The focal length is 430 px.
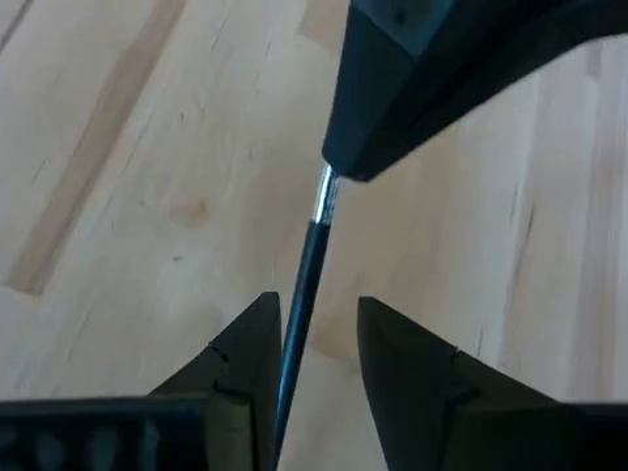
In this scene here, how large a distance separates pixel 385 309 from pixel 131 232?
0.084 metres

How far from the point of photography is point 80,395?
0.116 metres

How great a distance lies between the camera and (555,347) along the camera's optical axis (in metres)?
0.198

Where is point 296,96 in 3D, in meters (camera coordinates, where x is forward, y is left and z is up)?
(0.168, 0.007, 0.055)

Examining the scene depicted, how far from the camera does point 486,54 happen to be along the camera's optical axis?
86mm

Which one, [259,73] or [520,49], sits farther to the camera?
[259,73]

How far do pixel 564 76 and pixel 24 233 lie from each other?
0.272 m

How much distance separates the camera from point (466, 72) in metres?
0.088

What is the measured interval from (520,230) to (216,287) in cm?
14.5

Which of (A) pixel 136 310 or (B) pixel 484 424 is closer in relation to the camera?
(B) pixel 484 424

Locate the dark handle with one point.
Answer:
[302, 283]

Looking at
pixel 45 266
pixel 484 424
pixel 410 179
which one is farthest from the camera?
pixel 410 179

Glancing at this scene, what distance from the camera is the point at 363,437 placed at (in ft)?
0.492

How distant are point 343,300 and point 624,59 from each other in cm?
25.2

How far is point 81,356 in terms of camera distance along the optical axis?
119mm

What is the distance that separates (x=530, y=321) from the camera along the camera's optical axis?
19.4cm

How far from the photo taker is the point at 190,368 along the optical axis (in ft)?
0.217

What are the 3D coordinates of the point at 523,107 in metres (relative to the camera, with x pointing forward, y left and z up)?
(0.225, -0.108, 0.066)
